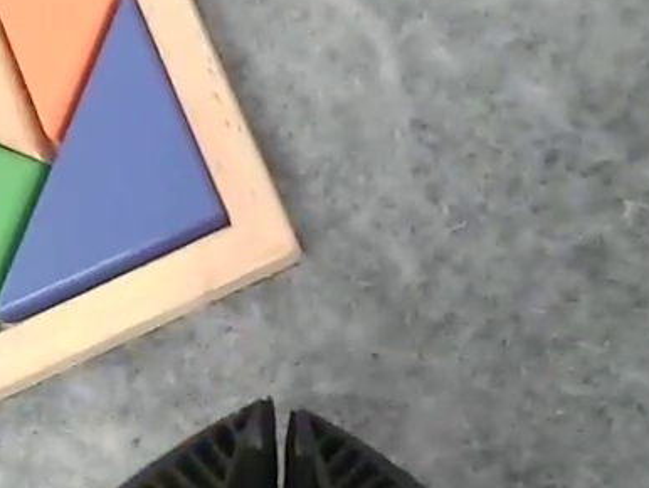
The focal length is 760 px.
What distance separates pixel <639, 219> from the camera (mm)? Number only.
134
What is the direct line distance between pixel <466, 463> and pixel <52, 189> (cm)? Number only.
9.0
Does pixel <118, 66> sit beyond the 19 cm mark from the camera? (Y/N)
N
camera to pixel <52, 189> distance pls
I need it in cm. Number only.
14.1
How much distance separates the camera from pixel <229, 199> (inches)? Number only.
5.4
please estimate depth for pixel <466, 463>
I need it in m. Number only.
0.131
